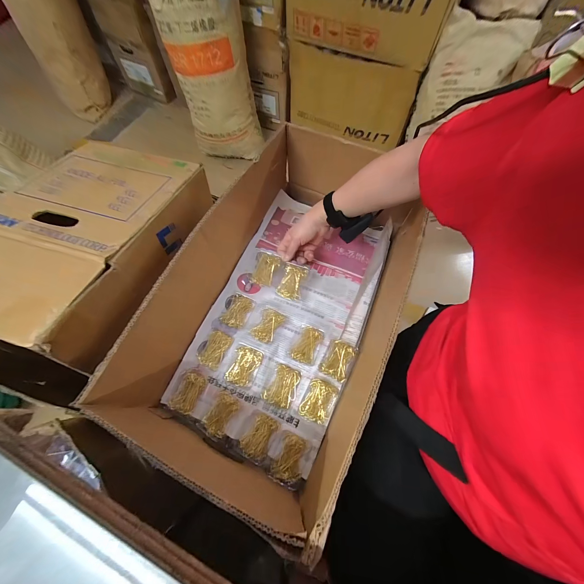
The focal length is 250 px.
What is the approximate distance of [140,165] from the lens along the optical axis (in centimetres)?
56.2

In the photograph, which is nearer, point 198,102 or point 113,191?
point 113,191

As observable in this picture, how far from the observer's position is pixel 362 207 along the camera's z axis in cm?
43.4

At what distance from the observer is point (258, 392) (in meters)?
0.49

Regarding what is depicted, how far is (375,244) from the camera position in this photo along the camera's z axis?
606 mm

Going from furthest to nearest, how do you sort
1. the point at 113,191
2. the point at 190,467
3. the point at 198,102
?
the point at 198,102 > the point at 113,191 > the point at 190,467

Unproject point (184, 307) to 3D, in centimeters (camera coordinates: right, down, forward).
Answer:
(-19.9, 2.8, 46.4)

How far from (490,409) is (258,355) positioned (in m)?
0.36

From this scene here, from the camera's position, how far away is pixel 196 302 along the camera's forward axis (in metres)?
0.50

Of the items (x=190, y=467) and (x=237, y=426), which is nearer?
(x=190, y=467)

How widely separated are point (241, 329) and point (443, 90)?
124.7cm

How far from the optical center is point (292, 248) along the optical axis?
517 mm

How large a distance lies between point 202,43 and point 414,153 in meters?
1.25

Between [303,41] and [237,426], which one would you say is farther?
[303,41]

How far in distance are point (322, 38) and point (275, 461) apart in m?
1.54

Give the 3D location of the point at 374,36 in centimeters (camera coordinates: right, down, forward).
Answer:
(31.3, -97.3, 95.6)

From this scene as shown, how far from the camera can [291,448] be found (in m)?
0.43

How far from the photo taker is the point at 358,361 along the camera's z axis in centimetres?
48.6

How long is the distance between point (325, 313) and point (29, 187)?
659 mm

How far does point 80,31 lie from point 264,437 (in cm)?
253.8

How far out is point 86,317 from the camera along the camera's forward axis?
0.39m

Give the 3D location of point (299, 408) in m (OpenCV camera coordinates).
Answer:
(0.013, 0.216, 0.467)

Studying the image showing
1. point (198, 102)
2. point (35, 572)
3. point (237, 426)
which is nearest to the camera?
point (35, 572)
